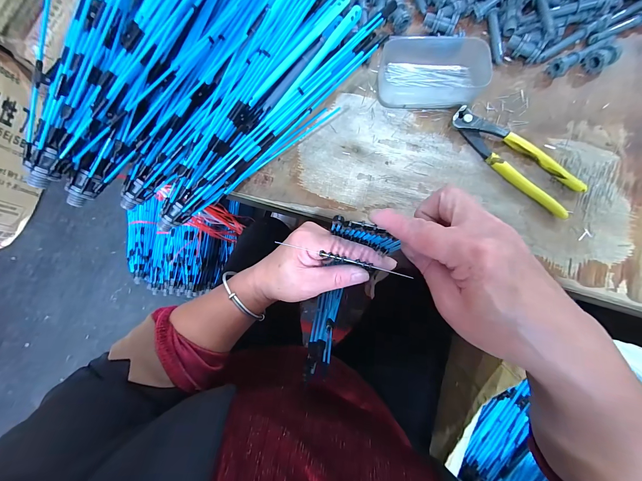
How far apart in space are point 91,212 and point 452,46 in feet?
4.47

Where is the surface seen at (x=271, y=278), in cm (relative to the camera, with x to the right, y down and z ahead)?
(-4.5, 3.4, 25.5)

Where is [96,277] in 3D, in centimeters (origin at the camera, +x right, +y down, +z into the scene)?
(-88.9, 14.7, 111.6)

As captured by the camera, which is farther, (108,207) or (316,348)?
(108,207)

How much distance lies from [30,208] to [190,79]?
1382 millimetres

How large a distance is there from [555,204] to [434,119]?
16.3cm

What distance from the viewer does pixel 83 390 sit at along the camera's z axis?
23.7 cm

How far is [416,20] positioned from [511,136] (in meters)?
0.20

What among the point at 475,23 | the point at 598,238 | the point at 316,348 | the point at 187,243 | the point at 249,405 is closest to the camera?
the point at 249,405

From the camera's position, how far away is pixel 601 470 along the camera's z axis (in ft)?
0.57

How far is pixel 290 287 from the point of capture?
25.1 centimetres

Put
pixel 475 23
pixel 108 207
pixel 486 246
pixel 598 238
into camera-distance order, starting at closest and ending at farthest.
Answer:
1. pixel 486 246
2. pixel 598 238
3. pixel 475 23
4. pixel 108 207

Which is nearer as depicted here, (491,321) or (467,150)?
(491,321)

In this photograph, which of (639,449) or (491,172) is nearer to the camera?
(639,449)

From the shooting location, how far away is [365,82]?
13.63 inches

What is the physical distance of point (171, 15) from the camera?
24.6 centimetres

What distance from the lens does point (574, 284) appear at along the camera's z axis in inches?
12.03

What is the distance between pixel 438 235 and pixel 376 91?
0.26m

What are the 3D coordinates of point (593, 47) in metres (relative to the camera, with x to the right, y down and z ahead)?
(0.338, -0.240, 0.349)

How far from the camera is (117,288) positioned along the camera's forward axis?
1115mm

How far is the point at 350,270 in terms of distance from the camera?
0.24 meters

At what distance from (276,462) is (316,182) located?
256mm

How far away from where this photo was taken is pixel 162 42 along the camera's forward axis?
0.25 meters
